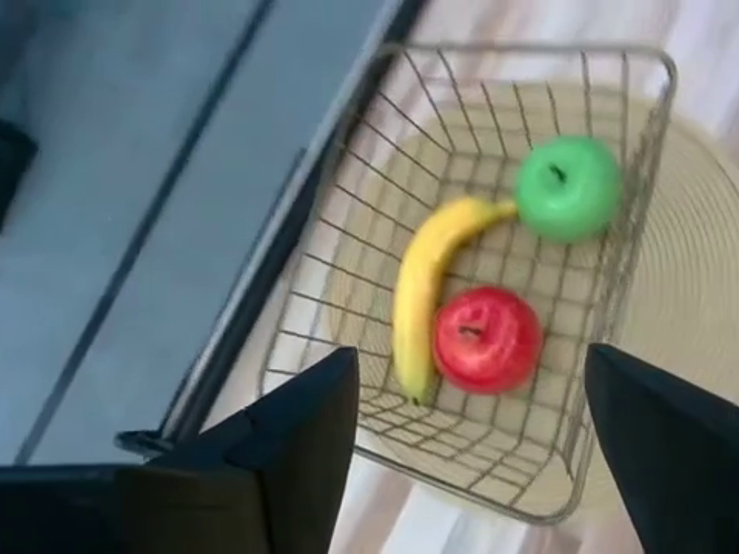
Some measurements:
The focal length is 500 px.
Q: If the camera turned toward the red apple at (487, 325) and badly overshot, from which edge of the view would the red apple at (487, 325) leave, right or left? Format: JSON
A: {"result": "left"}
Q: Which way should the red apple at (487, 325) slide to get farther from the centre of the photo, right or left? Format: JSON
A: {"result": "right"}
